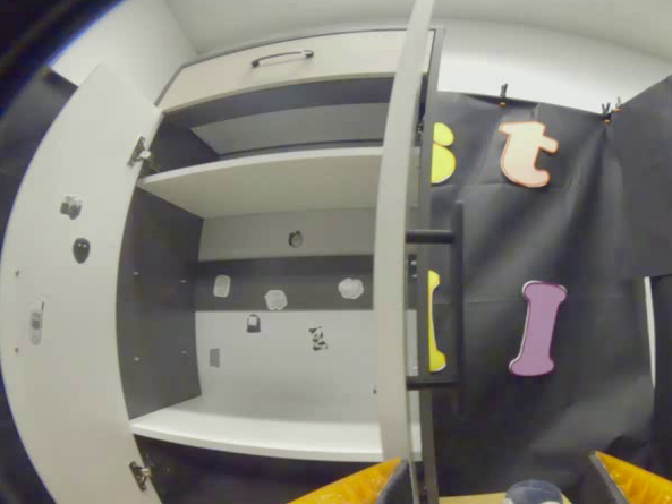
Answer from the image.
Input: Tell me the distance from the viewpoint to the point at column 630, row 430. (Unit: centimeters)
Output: Approximately 69.5cm.
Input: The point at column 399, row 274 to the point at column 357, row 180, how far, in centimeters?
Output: Approximately 41.7cm.
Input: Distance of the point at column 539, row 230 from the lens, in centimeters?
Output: Approximately 92.6cm.
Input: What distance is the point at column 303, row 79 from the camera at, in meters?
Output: Approximately 0.551m.
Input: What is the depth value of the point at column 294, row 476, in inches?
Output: Approximately 27.0in.
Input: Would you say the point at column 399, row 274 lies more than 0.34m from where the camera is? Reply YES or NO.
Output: NO.
